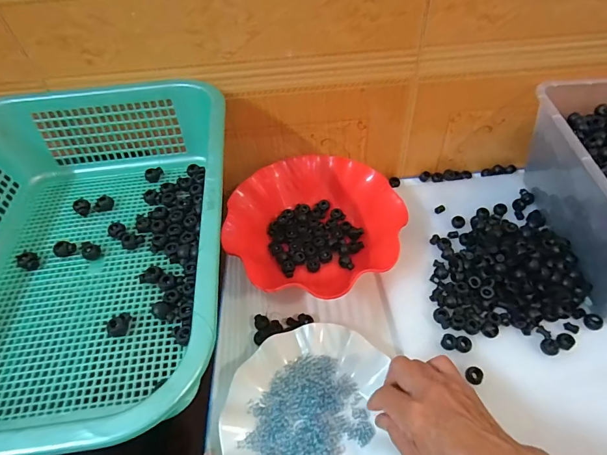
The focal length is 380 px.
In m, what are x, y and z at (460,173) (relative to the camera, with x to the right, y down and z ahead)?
(0.251, -0.085, 0.592)

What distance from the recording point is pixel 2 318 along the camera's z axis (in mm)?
376

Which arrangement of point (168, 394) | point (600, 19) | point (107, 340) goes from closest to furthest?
point (168, 394) → point (107, 340) → point (600, 19)

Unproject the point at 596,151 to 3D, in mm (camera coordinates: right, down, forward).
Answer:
(352, -92, 441)

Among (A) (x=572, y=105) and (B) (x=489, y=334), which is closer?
(B) (x=489, y=334)

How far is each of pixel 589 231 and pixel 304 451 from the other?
0.377 metres

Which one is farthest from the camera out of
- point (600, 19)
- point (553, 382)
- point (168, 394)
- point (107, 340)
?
point (600, 19)

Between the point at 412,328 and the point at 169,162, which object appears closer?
the point at 412,328

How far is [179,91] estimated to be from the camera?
45.1 cm

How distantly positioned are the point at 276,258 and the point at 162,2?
31.8 centimetres

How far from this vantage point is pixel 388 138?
21.34 inches

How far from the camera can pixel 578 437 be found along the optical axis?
36.7 centimetres

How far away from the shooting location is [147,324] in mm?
357

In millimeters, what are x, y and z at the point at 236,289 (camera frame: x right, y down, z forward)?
(-86, 80, 491)

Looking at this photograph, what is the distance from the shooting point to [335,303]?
46.8 cm

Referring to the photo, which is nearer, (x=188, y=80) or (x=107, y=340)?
(x=107, y=340)

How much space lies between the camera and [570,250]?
1.432ft

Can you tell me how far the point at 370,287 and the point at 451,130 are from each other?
0.254 meters

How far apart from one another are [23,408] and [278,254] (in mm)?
295

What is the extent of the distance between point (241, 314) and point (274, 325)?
0.150 feet

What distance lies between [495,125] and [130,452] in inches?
25.59

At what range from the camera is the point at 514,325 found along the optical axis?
1.373ft

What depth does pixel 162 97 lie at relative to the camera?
45.9cm
